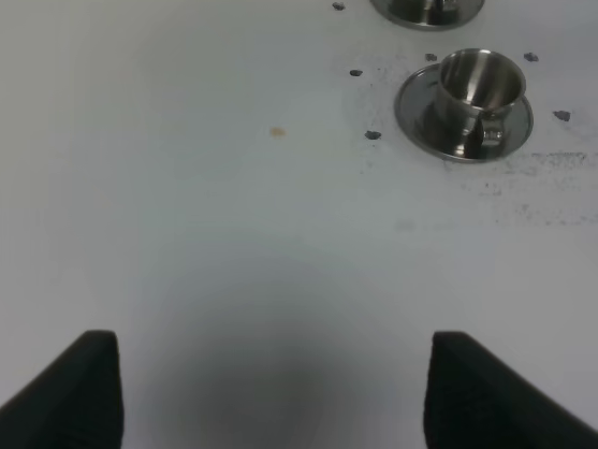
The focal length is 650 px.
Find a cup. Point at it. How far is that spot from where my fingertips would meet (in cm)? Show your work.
Where the fingertips would meet: at (278, 354), depth: about 12.4 cm
Cup: at (482, 83), depth: about 46.1 cm
Ahead = object depth - fingertip depth = 46.1 - 12.4 = 33.7 cm
Right of the fingertips: about 15.3 cm
Down from the fingertips: about -10.9 cm
Distance = sqrt(ahead^2 + right^2 + down^2) = sqrt(33.7^2 + 15.3^2 + (-10.9)^2) = 38.6 cm
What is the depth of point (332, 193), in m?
0.440
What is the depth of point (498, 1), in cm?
55.1
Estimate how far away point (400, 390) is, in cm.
36.5
